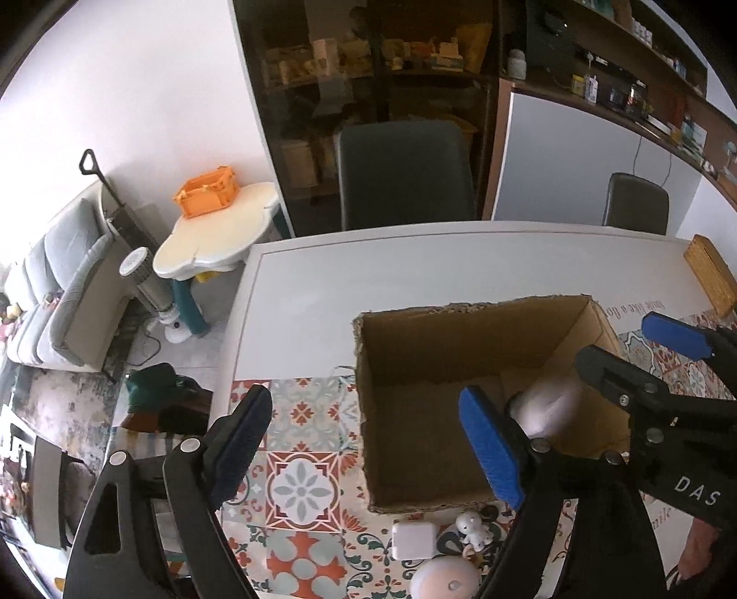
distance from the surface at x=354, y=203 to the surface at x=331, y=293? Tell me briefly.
Somewhere around 411 millimetres.

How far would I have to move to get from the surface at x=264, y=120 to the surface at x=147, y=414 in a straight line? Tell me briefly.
Estimated: 943 millimetres.

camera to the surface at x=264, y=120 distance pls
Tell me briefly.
Looks like 769 millimetres.

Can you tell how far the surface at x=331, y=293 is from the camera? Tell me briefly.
Looks like 443 millimetres.

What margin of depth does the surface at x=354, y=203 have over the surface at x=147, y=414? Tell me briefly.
About 454 millimetres further away.

